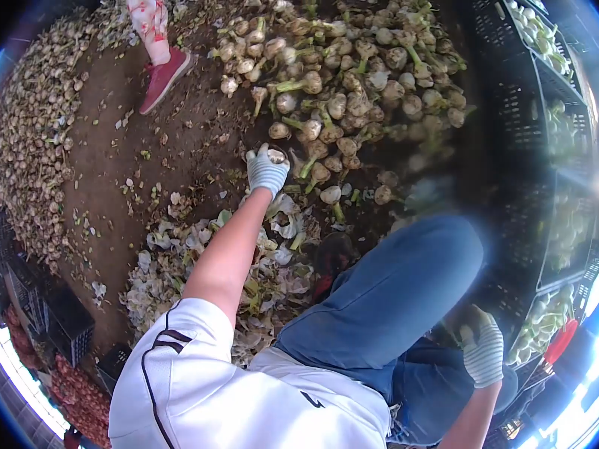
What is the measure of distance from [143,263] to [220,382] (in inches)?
27.56

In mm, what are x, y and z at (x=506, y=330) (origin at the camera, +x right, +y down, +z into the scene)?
(565, 298, 389)

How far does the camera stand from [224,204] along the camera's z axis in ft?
2.168

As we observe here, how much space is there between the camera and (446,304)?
300 mm

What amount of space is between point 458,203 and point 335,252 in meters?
0.382

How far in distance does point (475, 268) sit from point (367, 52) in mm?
532

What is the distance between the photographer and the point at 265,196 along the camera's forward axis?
46.2cm

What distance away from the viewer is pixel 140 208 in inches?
26.57

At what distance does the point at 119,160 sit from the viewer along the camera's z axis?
0.646 metres

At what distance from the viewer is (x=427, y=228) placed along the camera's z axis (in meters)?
0.312

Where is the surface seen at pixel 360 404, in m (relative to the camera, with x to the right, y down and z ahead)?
(0.091, 0.284, 0.271)

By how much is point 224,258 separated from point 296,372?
0.220 metres

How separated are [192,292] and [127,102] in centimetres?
81.8

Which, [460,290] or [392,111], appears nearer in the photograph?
[460,290]

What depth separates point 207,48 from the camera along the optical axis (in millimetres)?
552

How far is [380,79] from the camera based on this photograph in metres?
0.448

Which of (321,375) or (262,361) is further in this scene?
(262,361)

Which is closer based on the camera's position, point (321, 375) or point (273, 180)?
point (321, 375)

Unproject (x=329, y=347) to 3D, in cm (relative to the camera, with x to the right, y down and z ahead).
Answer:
(4.6, 20.1, 33.5)

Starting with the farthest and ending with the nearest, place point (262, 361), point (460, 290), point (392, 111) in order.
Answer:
point (392, 111) > point (262, 361) > point (460, 290)

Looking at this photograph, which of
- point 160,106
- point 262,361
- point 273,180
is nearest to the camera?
point 262,361

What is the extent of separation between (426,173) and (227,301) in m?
0.582

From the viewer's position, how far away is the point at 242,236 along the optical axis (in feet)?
1.258
